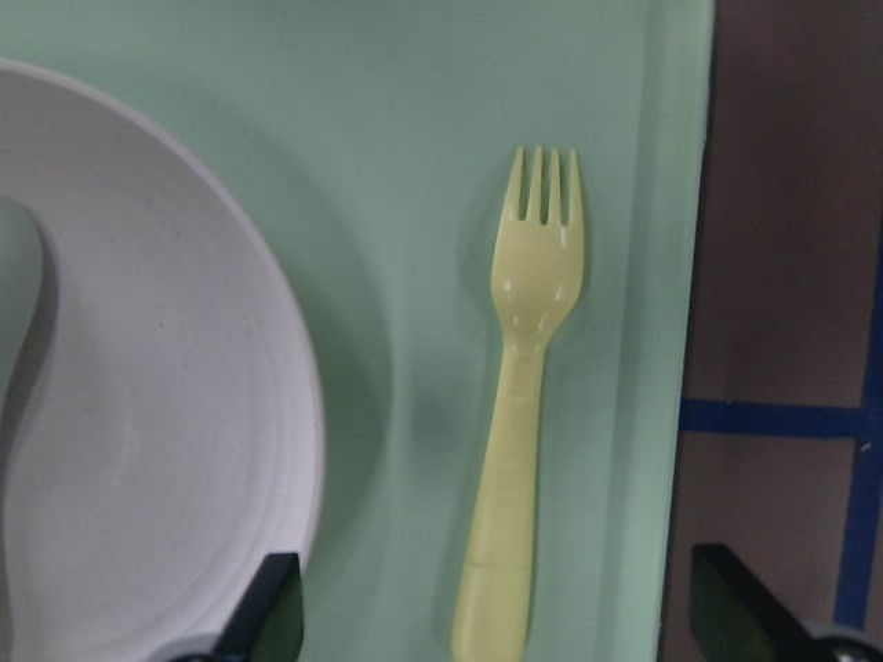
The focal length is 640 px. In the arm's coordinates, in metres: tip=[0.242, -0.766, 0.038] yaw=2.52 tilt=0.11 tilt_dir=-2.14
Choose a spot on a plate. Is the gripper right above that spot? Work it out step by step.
Plate: pixel (163, 437)
Where the gripper would land: (487, 533)
Offset right in the image ≈ -0.094 m
Offset up in the image ≈ 0.030 m
Image right, in the arm's axes = (cos(yaw), sin(yaw)) = (cos(2.52), sin(2.52)) = (-0.813, 0.582)
Image up, in the arm's axes = (-sin(yaw), cos(yaw)) = (-0.582, -0.813)
Move = offset right * image right + offset up * image up = -0.094 * (-0.813, 0.582) + 0.030 * (-0.582, -0.813) = (0.059, -0.079) m
Goal = tip + move = (0.242, -0.766) + (0.059, -0.079) = (0.301, -0.845) m
Distance to move = sqrt(0.059^2 + (-0.079)^2) = 0.099 m
Lined up (within 0.02 m)? 0.099 >= 0.02, so no
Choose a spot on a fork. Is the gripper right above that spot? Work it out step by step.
Fork: pixel (538, 254)
Where the gripper would land: (487, 533)
Offset right in the image ≈ 0.016 m
Offset up in the image ≈ 0.079 m
Image right, in the arm's axes = (cos(yaw), sin(yaw)) = (cos(2.52), sin(2.52)) = (-0.813, 0.582)
Image up, in the arm's axes = (-sin(yaw), cos(yaw)) = (-0.582, -0.813)
Move = offset right * image right + offset up * image up = 0.016 * (-0.813, 0.582) + 0.079 * (-0.582, -0.813) = (-0.059, -0.055) m
Goal = tip + move = (0.242, -0.766) + (-0.059, -0.055) = (0.183, -0.821) m
Distance to move = sqrt((-0.059)^2 + (-0.055)^2) = 0.081 m
Lined up (within 0.02 m)? 0.081 >= 0.02, so no
